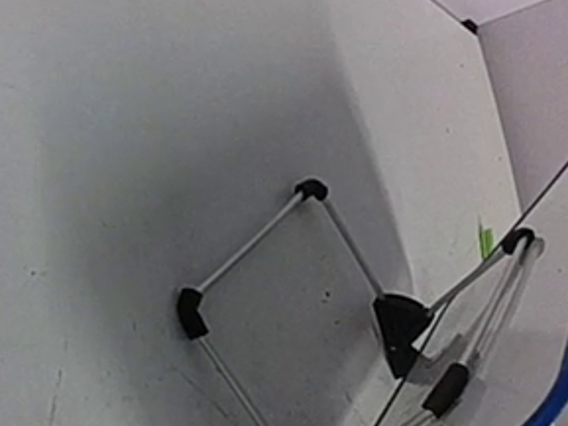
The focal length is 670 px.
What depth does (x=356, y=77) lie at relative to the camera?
1.832 feet

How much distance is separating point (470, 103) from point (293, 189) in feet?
1.42

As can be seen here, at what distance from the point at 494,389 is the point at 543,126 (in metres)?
0.73

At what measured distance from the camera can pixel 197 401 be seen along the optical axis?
326 mm

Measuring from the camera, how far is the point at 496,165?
2.640ft

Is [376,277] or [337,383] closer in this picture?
[337,383]

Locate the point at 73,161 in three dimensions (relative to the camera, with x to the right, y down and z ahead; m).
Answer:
(-0.098, -0.025, 0.303)

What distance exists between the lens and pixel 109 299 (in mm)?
299

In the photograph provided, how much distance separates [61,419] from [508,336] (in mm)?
191

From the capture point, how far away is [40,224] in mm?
280

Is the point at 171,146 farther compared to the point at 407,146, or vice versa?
the point at 407,146

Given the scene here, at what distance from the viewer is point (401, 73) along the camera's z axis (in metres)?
0.64

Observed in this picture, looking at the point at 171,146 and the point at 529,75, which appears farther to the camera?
the point at 529,75

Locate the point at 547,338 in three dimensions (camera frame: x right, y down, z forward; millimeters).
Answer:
(91, 42, 217)

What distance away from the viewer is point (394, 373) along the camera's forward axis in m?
0.48

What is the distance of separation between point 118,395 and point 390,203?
0.32 m

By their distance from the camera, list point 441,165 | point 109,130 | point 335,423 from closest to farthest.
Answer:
point 109,130, point 335,423, point 441,165

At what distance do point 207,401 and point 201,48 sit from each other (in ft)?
0.69

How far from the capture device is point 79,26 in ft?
1.07

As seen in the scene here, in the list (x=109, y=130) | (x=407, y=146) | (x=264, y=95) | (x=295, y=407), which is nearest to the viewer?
(x=109, y=130)

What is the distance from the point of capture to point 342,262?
0.47m

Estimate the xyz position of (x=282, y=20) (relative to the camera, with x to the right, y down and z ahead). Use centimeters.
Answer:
(0.0, -14.4, 48.8)

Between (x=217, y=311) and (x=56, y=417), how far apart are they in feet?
0.38
